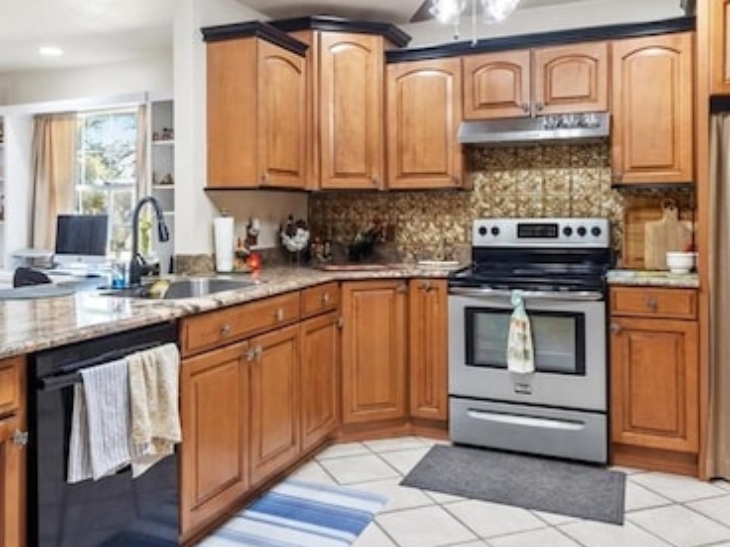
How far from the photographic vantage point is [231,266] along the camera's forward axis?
355cm

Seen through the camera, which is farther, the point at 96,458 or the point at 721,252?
the point at 721,252

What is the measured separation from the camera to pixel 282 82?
11.6 feet

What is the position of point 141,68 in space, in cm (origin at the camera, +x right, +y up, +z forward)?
(-187, 172, 529)

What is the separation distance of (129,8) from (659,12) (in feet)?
10.3

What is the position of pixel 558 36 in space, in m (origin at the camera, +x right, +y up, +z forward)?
(1.06, 1.31, 3.68)

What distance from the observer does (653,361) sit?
3.42 m

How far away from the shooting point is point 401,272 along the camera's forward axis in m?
3.76

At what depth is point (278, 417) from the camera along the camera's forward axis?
3036 millimetres

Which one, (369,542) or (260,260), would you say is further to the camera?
(260,260)

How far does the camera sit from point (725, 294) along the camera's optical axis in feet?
10.8

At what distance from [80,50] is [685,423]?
4758 millimetres

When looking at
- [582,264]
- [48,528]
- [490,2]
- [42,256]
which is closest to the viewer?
[48,528]

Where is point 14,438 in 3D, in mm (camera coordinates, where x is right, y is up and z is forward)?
(-924, -434, 1713)

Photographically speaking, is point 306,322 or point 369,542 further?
point 306,322

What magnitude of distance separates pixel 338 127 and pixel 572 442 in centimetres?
209

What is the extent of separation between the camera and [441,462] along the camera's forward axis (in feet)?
11.5

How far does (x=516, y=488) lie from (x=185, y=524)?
5.10ft

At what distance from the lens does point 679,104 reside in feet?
11.6

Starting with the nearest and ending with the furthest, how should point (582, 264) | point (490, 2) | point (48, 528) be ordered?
point (48, 528), point (490, 2), point (582, 264)

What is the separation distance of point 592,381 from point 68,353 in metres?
2.55

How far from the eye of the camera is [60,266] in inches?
204

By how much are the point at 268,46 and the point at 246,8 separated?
0.54 meters
